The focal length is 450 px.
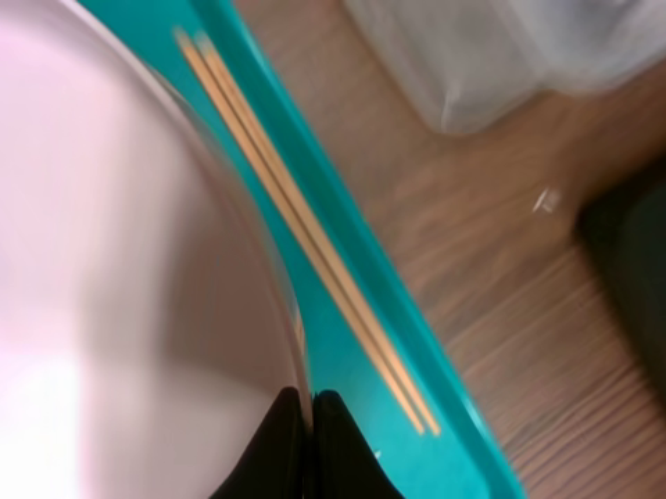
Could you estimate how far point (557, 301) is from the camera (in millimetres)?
267

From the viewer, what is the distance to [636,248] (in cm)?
22.7

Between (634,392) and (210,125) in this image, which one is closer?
(210,125)

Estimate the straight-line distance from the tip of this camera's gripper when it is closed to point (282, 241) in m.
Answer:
0.147

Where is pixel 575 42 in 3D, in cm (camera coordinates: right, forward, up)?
(12.6, 24.0, 10.8)

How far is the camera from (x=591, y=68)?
0.790ft

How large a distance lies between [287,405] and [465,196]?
0.195 metres

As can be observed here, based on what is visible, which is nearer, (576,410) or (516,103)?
(516,103)

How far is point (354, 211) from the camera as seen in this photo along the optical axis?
23.1 cm

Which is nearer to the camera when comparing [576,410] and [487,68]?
[487,68]

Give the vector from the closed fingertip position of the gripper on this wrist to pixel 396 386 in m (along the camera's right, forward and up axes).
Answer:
(0.041, 0.161, -0.043)

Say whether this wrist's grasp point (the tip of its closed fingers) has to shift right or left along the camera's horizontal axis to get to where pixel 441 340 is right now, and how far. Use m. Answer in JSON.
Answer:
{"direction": "right", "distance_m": 0.068}

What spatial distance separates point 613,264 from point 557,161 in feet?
0.204

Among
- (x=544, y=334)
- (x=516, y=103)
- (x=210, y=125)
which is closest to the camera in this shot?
(x=210, y=125)

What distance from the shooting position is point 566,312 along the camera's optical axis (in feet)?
0.881

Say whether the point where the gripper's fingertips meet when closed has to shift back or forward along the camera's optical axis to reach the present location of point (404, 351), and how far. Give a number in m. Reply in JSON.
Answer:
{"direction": "forward", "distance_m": 0.158}

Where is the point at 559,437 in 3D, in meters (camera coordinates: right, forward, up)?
(0.138, 0.280, -0.115)

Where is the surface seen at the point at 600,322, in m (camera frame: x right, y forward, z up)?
(0.157, 0.273, -0.043)

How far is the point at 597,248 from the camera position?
24.7cm

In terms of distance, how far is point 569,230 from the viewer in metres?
0.262

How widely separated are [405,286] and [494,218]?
6.2cm

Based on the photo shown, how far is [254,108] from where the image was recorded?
8.72 inches

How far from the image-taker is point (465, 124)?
0.795ft

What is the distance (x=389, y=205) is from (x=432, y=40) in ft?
0.284

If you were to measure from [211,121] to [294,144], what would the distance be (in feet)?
0.140

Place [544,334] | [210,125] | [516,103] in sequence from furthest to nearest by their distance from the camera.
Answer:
[544,334], [516,103], [210,125]

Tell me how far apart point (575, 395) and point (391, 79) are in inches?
8.46
